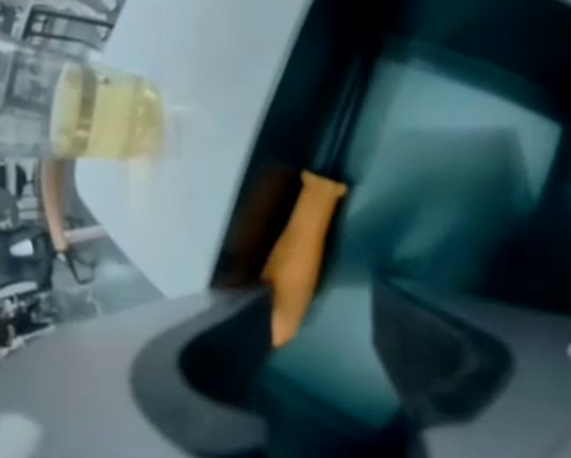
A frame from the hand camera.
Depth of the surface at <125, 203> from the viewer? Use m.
0.198
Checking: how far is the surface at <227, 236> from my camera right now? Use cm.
15.4
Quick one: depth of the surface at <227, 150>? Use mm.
137
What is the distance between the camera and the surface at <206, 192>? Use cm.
15.1
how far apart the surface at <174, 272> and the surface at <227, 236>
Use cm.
6.1
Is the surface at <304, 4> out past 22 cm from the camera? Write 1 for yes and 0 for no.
0
